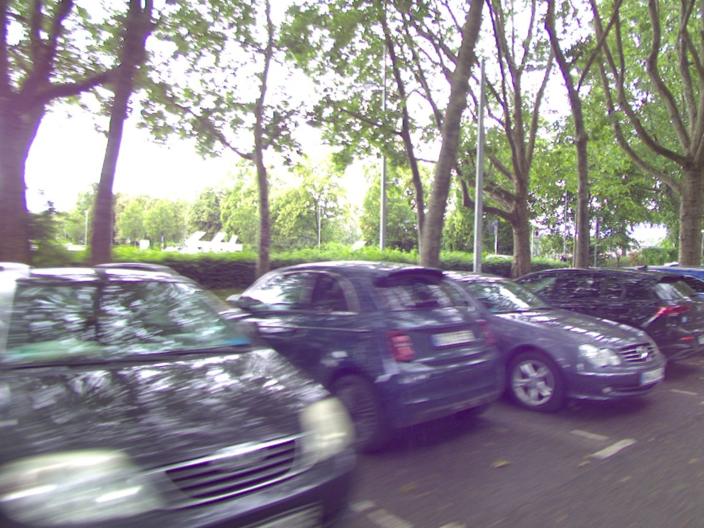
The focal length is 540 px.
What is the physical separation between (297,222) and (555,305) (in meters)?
66.2

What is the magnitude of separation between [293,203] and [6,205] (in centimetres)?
6155

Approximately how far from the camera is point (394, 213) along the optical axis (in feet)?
183

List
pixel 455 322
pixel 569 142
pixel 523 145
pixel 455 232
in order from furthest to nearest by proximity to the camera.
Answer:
pixel 455 232
pixel 569 142
pixel 523 145
pixel 455 322

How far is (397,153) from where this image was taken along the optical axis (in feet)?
91.4

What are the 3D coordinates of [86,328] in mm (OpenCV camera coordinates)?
(-2403, 558, 4892)

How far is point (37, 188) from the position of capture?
478 inches

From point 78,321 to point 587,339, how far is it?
4779 mm

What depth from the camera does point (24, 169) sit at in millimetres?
12084

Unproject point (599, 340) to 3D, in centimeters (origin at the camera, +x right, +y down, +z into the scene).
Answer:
(244, 73, 538)

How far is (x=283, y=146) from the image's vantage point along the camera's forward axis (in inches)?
865

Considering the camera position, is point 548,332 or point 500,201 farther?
point 500,201

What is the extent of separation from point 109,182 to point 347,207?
64.7 meters

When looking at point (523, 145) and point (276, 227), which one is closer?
point (523, 145)

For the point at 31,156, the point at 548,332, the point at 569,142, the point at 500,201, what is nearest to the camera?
the point at 548,332

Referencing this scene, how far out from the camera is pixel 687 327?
7.13 m

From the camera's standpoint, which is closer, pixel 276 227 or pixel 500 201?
pixel 500 201

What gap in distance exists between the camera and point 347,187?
235ft

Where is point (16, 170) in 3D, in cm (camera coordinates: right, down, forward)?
(-733, -197, 1175)

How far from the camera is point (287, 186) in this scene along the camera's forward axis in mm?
77923

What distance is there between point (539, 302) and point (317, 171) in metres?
67.2

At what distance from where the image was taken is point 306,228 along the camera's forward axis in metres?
72.7

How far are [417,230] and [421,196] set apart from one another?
3800mm
